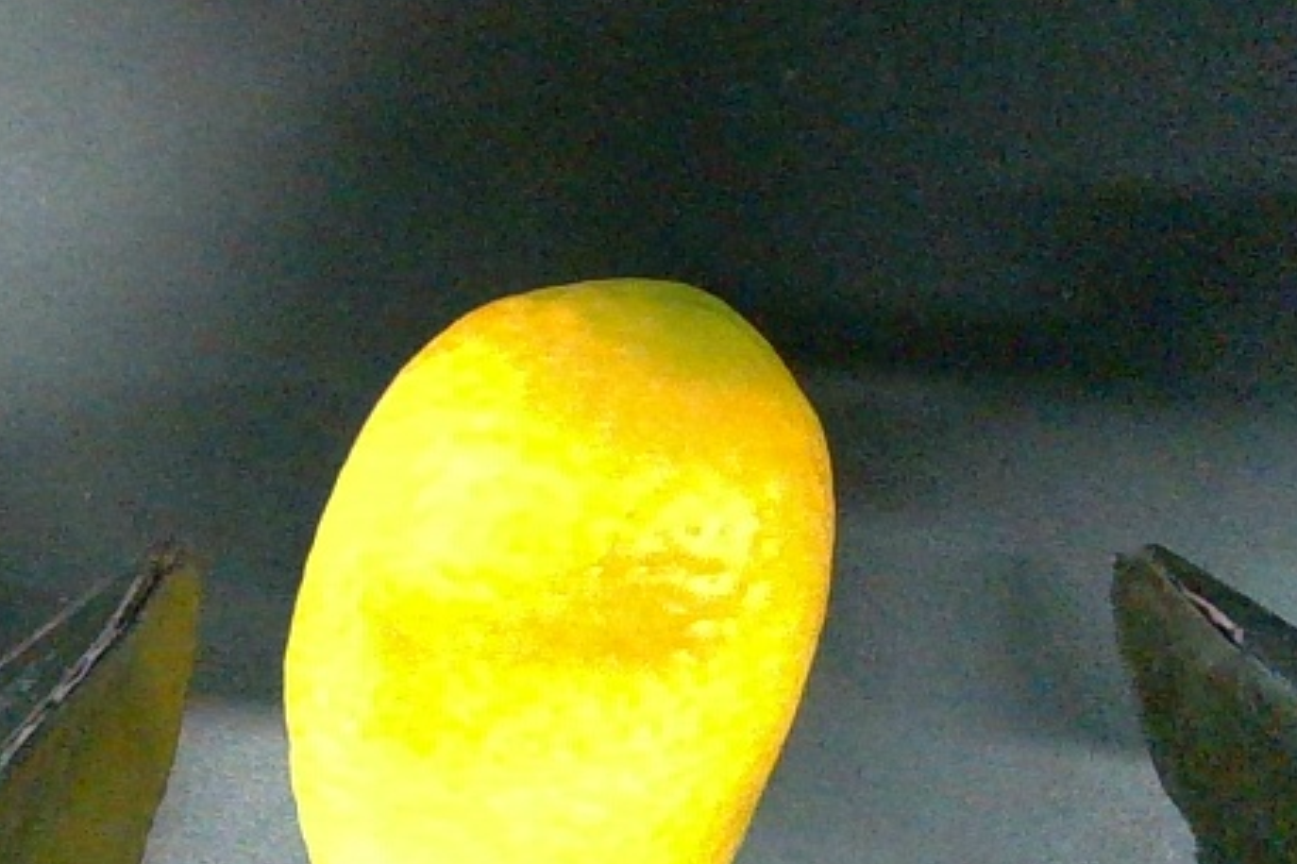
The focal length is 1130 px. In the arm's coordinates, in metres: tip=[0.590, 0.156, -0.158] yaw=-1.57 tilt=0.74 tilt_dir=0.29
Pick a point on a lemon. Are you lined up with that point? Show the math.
Lemon: at (562, 633)
Going straight down, the gripper lands at: (646, 586)
Error right in the image ~ -0.007 m
Error up in the image ~ -0.004 m
Image right, in the arm's axes = (cos(yaw), sin(yaw)) = (cos(-1.57), sin(-1.57)) = (0.001, -1.000)
Image up, in the arm's axes = (-sin(yaw), cos(yaw)) = (1.000, 0.001)
Move = error right * image right + error up * image up = -0.007 * (0.001, -1.000) + (-0.004) * (1.000, 0.001) = (-0.004, 0.007) m
Target = tip + move = (0.590, 0.156) + (-0.004, 0.007) = (0.586, 0.163) m
Distance to move = sqrt((-0.004)**2 + 0.007**2) = 0.008 m
Lined up (within 0.02 m)? 0.008 < 0.02, so yes
